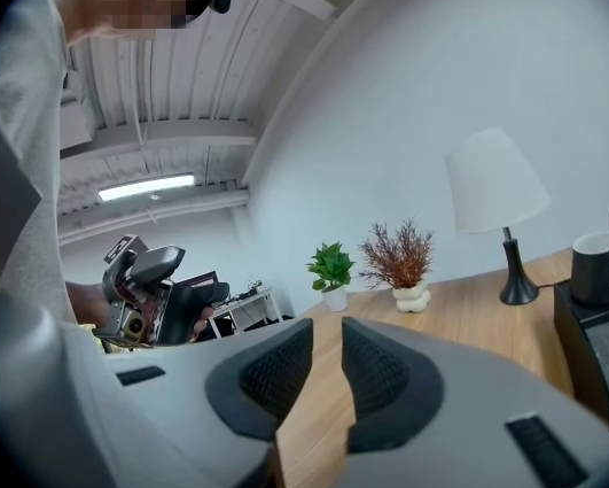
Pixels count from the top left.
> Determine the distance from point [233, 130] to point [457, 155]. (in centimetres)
My estimate is 249.0 cm.
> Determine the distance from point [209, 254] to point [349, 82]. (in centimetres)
My estimate is 384.9 cm.
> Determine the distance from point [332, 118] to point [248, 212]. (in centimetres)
My estimate is 275.4 cm.
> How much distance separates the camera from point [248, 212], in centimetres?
Approximately 351.6 cm.
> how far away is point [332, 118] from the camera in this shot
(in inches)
About 45.5 in.
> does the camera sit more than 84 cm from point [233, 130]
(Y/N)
Y
